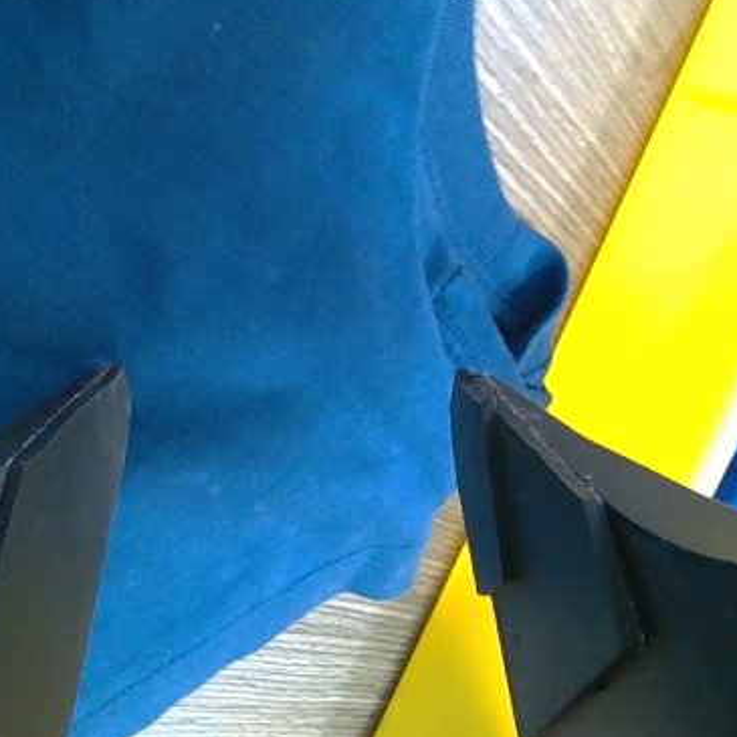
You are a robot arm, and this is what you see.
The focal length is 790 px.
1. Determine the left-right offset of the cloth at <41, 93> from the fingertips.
3.9 centimeters left
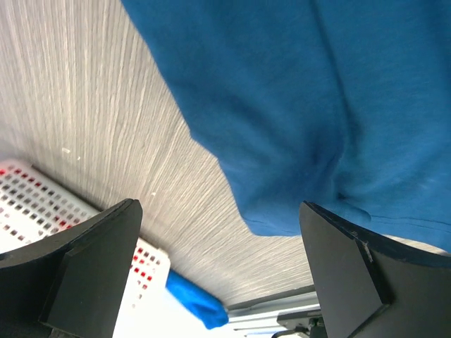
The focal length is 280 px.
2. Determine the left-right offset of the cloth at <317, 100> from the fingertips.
5.5 centimeters right
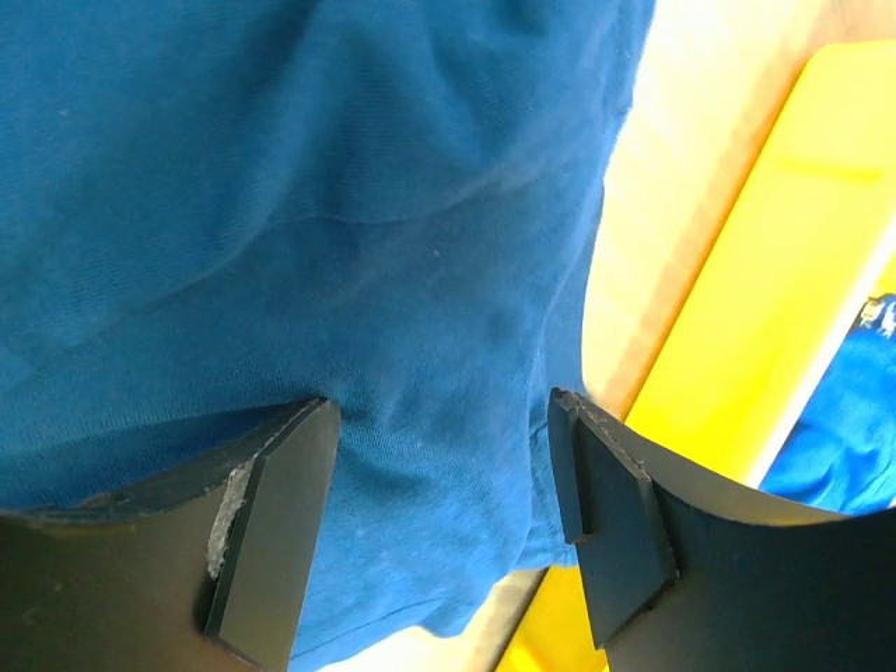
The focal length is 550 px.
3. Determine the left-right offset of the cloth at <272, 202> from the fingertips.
3.4 centimeters left
